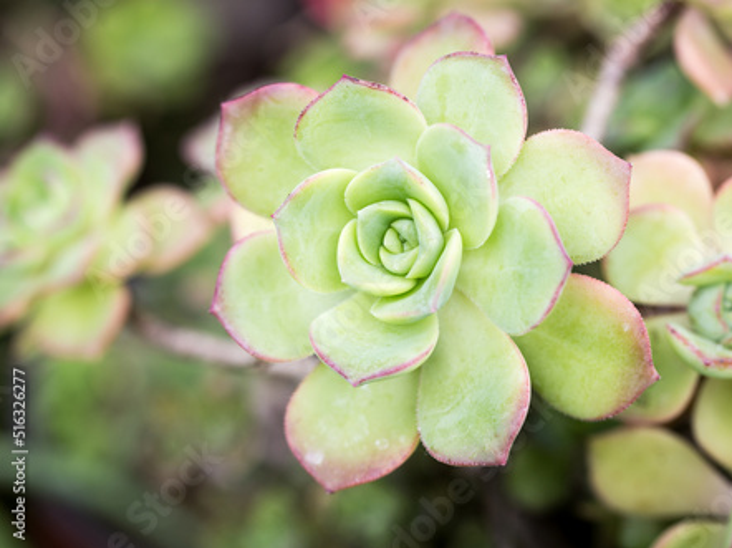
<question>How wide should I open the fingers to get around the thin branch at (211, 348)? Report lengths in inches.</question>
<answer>0.3 inches</answer>
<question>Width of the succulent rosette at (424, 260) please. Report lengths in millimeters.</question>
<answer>83 millimeters</answer>
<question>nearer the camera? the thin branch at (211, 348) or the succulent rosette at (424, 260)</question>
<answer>The succulent rosette</answer>
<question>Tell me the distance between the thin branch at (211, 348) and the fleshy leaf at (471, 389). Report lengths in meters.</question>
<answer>0.115 meters</answer>
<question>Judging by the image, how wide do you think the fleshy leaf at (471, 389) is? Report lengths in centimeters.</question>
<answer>2.2 centimeters</answer>
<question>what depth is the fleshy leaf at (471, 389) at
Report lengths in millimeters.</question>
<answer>232 millimeters</answer>
